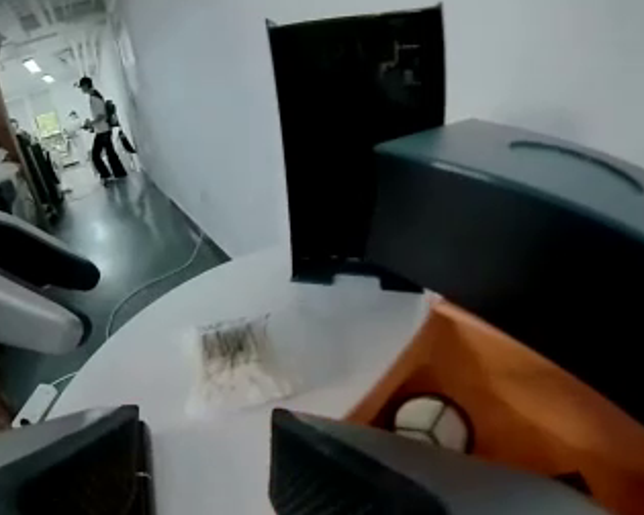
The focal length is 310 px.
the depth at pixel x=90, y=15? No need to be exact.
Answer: Around 248 cm.
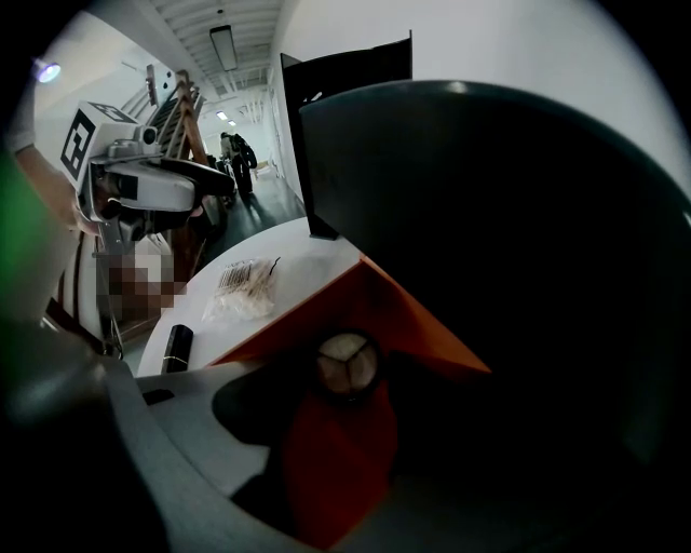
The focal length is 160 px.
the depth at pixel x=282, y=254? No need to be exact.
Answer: Around 21 cm.
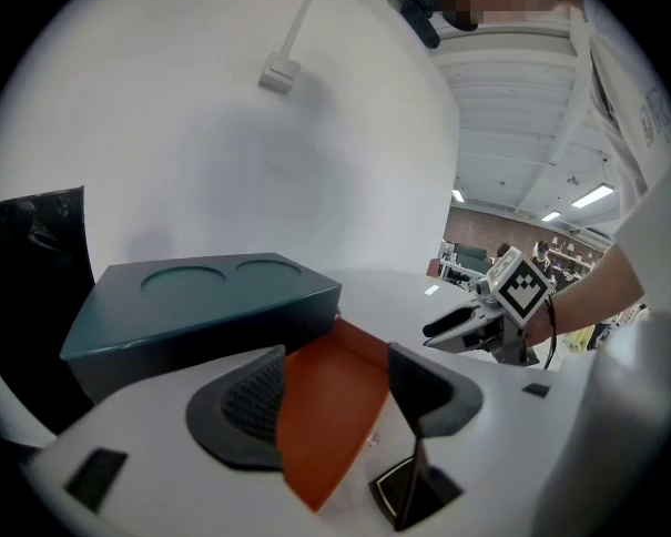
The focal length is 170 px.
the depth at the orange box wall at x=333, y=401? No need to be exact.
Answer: Around 18 cm.
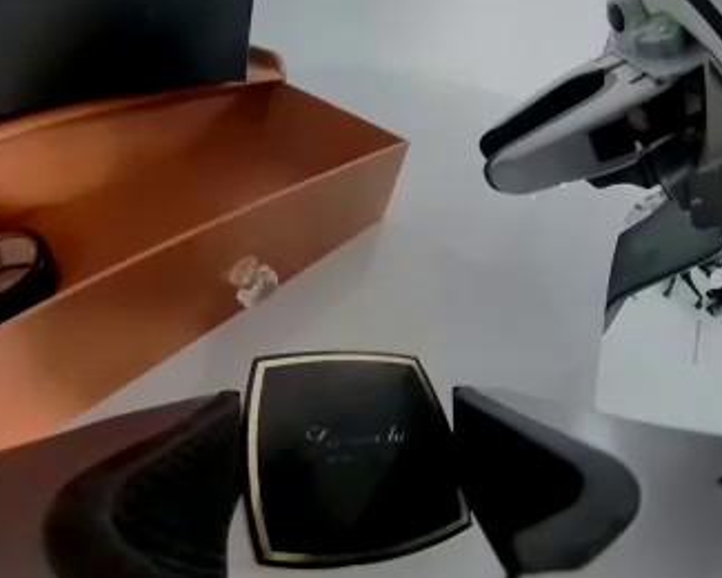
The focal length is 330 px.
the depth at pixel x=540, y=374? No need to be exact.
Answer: Around 16 cm.
